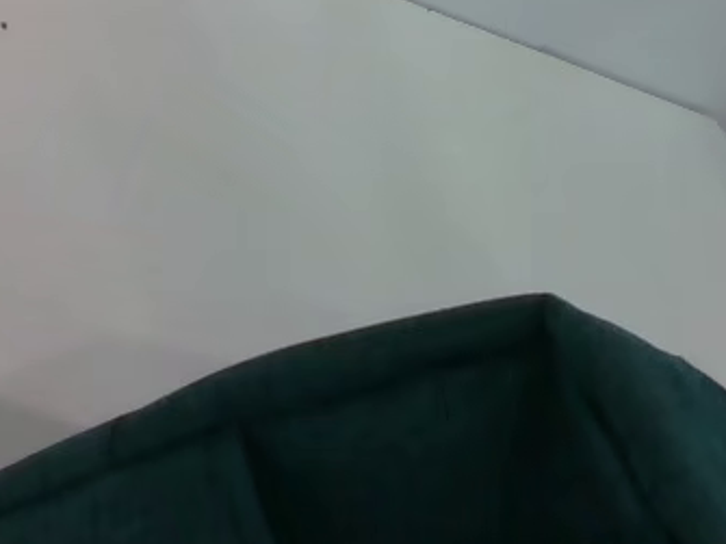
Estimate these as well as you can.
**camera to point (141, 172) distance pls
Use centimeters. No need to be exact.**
40 cm

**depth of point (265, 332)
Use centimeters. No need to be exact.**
41 cm

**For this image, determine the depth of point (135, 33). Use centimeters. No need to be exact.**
43 cm

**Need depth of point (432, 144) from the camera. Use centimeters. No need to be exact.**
55 cm

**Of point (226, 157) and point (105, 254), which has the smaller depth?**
point (105, 254)

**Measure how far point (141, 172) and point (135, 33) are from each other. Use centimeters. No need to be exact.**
5 cm

